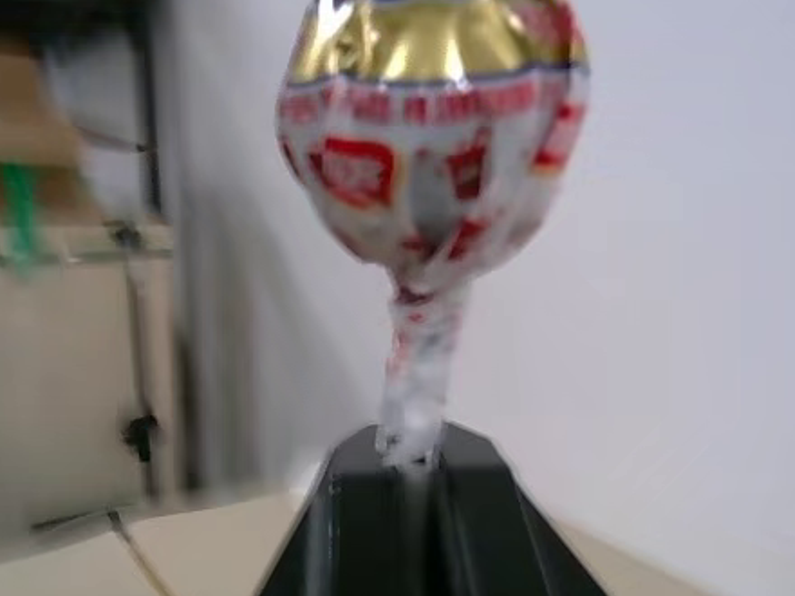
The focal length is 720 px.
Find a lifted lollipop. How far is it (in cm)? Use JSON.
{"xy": [430, 116], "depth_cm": 7.0}
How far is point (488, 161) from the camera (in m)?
0.072
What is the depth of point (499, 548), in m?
0.067
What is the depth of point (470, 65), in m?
0.070
